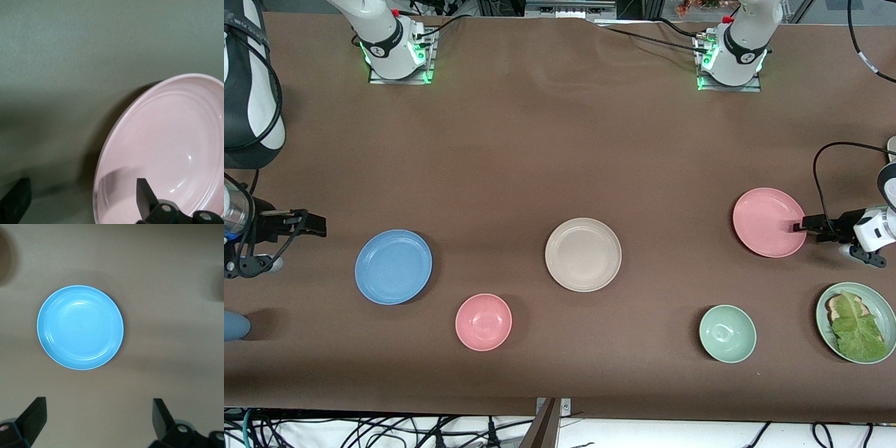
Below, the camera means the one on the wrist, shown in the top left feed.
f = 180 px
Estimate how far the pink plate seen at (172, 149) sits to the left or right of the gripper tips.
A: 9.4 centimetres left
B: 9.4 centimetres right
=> B
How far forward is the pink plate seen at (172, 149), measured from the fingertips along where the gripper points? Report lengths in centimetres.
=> 3.3 centimetres.
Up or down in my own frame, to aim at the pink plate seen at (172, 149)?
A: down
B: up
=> B
